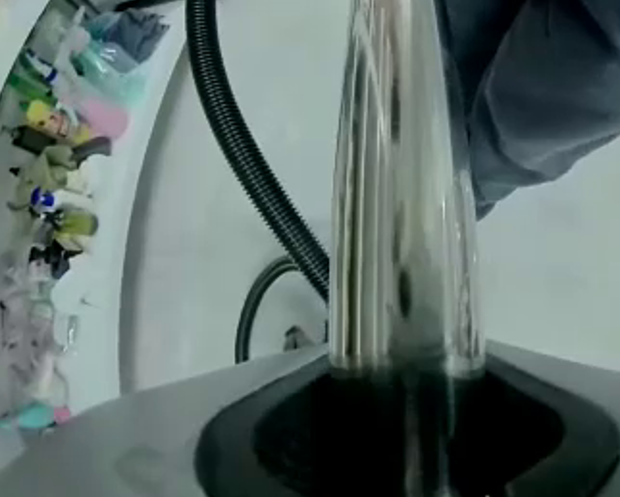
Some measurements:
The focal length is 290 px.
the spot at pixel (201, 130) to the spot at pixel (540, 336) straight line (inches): 46
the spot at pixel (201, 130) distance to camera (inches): 35
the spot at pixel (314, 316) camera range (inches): 30
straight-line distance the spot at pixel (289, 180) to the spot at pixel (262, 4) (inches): 28
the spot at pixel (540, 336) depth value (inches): 24
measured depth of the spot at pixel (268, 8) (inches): 35
